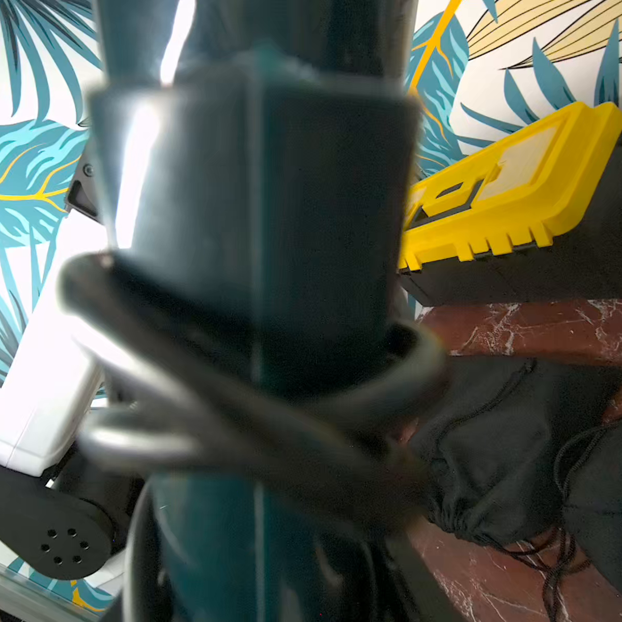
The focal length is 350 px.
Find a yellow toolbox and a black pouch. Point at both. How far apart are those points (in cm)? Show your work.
Yellow toolbox: pixel (530, 223), depth ≈ 39.0 cm
Black pouch: pixel (520, 403), depth ≈ 36.2 cm
Offset in the image plane ≈ 18.2 cm
Depth offset = 39.0 - 36.2 = 2.8 cm
Straight-line distance = sqrt(offset in the image plane^2 + depth offset^2) = sqrt(18.2^2 + 2.8^2) = 18.4 cm
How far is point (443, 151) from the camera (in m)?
0.685
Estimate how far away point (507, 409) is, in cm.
36.7
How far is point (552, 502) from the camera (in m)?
0.318
